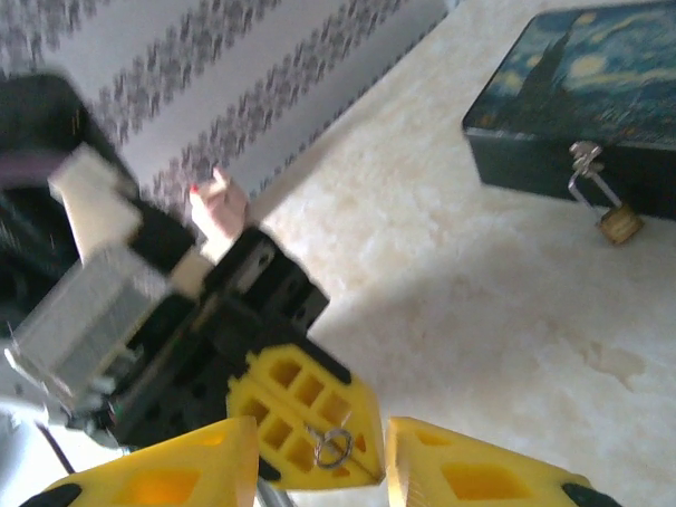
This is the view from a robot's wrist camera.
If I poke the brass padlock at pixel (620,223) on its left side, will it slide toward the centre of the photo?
no
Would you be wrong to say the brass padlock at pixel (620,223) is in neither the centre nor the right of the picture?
yes
